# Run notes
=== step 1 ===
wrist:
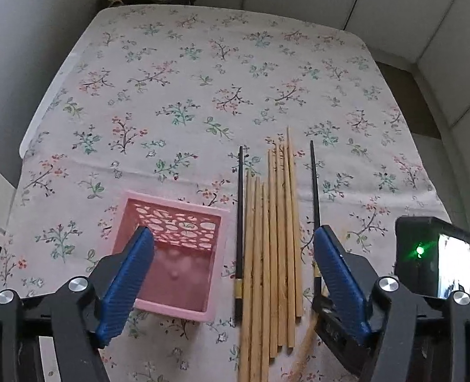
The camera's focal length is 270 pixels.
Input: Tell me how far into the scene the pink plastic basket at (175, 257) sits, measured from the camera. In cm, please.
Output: 26.3 cm.
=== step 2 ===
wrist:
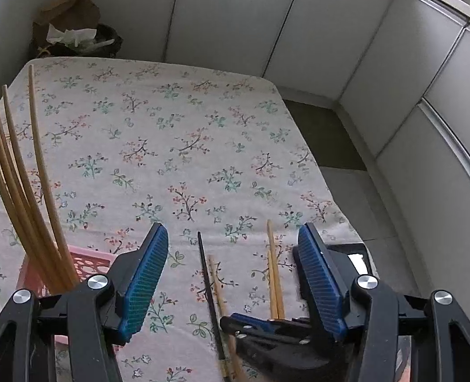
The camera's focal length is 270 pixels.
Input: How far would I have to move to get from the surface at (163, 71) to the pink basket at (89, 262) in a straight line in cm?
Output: 44.3 cm.
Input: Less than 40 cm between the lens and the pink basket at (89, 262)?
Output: Yes.
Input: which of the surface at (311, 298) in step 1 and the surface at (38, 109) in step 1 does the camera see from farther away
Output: The surface at (38, 109) in step 1.
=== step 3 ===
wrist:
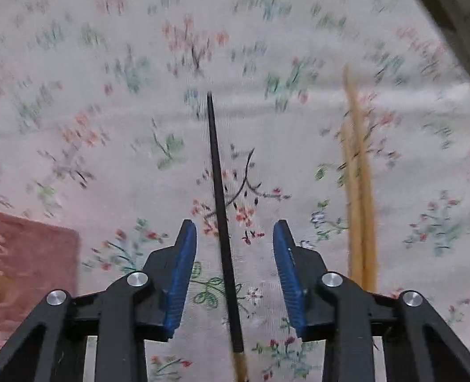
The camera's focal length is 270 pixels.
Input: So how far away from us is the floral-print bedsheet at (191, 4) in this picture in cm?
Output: 18.4 cm.
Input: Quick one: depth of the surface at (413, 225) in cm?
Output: 14.9 cm.
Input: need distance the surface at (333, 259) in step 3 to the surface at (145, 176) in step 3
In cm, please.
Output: 12.2 cm.
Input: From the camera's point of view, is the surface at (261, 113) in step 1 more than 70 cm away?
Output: No.
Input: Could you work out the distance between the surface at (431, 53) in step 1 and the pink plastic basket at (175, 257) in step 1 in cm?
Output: 122.5 cm.
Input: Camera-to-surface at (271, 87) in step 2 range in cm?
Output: 59.7 cm.
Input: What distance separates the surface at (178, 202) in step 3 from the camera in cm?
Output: 15.6 cm.
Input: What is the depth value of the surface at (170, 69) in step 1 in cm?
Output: 37.6 cm.
